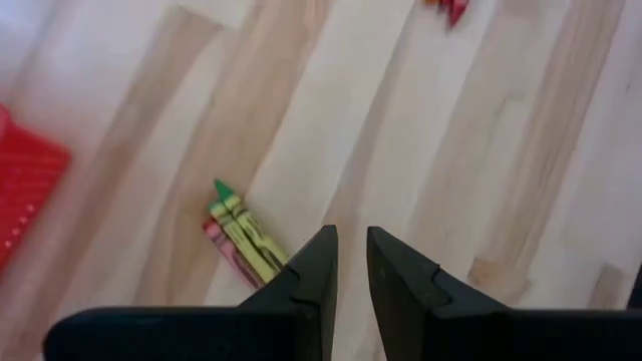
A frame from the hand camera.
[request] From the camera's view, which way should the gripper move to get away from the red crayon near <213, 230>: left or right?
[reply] right
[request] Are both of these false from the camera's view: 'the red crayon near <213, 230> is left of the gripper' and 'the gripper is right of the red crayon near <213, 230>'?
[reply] no
